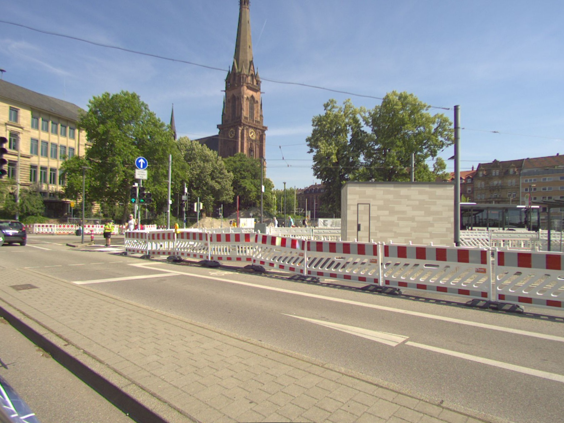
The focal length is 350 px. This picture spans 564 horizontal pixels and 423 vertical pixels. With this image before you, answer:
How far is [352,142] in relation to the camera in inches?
2228

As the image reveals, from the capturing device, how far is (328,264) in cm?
1382

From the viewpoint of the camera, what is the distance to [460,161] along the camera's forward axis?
1717 centimetres

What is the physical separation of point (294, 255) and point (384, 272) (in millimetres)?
5607

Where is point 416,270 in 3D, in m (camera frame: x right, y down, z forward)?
(4.71, 2.00, 12.40)

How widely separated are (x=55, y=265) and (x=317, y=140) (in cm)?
5129

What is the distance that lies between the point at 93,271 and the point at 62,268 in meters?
1.43

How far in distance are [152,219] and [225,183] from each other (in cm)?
1421

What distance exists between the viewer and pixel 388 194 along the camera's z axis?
40.7 feet

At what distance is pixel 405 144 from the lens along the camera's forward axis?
52.7 meters

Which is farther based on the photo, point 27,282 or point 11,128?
point 11,128

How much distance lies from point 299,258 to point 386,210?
483 cm

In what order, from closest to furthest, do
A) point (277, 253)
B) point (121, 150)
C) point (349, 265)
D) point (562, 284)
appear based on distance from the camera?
point (562, 284), point (349, 265), point (277, 253), point (121, 150)

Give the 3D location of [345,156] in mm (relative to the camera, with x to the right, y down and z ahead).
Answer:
(9228, -7833, 51332)

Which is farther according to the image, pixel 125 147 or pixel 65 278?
pixel 125 147

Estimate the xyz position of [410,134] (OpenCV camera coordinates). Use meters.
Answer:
(19.78, -11.45, 54.07)

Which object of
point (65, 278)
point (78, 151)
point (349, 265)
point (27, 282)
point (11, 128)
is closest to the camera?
point (27, 282)

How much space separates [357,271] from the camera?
12.0 meters

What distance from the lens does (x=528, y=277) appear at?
443 inches

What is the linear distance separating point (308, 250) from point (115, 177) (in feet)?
152

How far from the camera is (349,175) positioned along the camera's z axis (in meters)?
49.9

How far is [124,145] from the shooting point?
1956 inches

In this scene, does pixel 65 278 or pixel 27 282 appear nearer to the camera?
pixel 27 282
